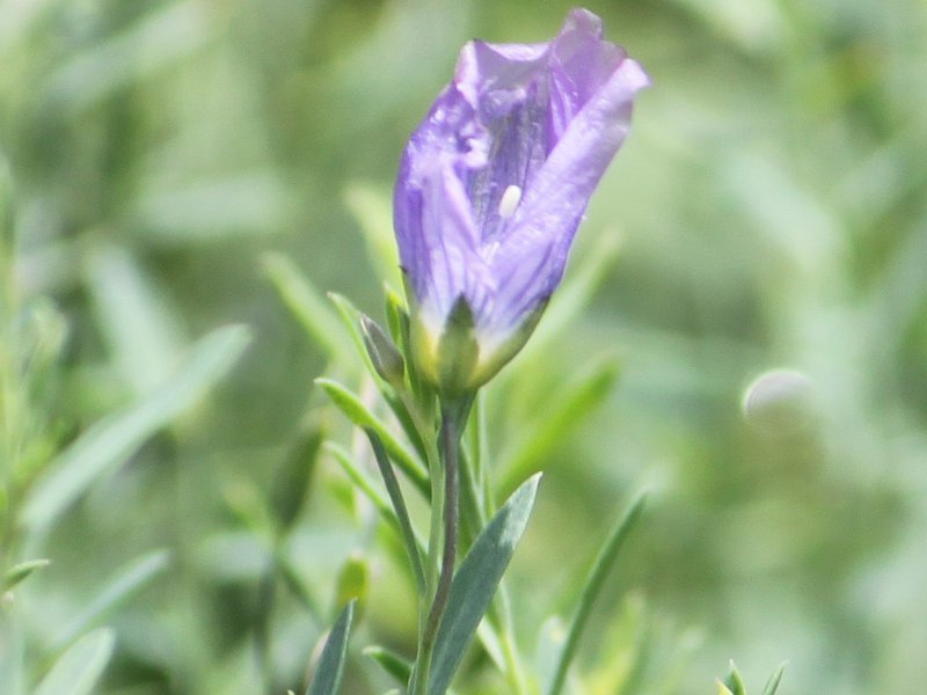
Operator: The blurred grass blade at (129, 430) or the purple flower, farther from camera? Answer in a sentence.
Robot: Depth comparison of the blurred grass blade at (129, 430) and the purple flower: the farther is the blurred grass blade.
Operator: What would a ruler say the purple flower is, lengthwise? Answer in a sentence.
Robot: The longest measurement of the purple flower is around 2.6 cm.
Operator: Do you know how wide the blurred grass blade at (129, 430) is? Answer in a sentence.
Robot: To grasp the blurred grass blade at (129, 430), the gripper must open about 0.3 cm.
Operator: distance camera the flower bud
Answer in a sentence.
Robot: From where the picture was taken, the flower bud is about 15.2 cm away.
